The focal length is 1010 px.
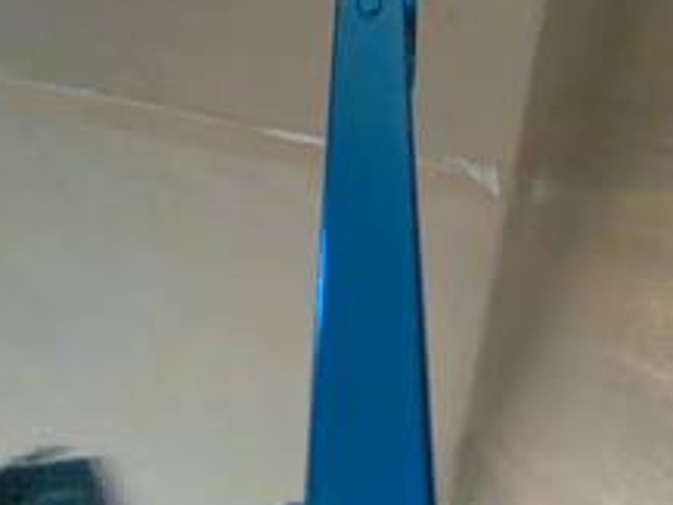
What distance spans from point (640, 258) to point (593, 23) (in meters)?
0.226

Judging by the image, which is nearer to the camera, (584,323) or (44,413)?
(584,323)

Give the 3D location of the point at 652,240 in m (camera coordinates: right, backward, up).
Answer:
(0.174, -0.543, 0.007)

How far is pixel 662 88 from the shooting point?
0.562 m

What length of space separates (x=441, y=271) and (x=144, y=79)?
0.979 feet

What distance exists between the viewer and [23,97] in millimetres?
843

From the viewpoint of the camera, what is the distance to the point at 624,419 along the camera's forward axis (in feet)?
1.777

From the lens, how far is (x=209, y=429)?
853 millimetres

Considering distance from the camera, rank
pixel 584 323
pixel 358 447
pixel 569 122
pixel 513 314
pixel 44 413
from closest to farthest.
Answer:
pixel 358 447, pixel 584 323, pixel 569 122, pixel 513 314, pixel 44 413

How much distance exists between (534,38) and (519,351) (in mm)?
278

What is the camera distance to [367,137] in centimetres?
9.5

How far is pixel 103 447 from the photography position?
0.846m

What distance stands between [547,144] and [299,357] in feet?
0.897

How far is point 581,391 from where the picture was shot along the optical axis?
24.09 inches

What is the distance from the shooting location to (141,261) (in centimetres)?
85.0

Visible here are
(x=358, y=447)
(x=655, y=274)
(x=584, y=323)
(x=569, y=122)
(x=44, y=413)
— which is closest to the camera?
(x=358, y=447)

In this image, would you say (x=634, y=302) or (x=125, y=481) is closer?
(x=634, y=302)

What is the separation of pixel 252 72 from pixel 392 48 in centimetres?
75.7

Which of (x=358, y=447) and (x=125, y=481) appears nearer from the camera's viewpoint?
(x=358, y=447)

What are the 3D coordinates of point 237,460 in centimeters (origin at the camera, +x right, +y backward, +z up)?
(-8.0, -85.4, -17.1)

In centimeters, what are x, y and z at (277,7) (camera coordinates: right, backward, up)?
(-4.8, -84.5, 20.7)

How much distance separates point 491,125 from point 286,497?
1.170 ft

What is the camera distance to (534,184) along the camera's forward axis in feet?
2.584
